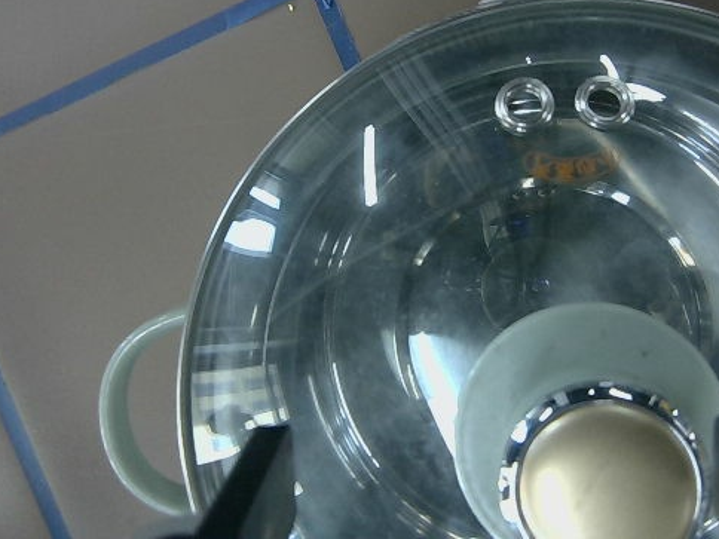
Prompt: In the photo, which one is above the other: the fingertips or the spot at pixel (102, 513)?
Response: The fingertips appear above the spot at pixel (102, 513) in the photo.

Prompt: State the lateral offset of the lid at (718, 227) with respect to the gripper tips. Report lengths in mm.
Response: Something like 91 mm right.

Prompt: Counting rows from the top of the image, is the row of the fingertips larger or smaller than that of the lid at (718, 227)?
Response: The row number is larger for the fingertips.

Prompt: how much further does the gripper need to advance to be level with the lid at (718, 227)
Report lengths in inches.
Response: The lid at (718, 227): 4.1 in.

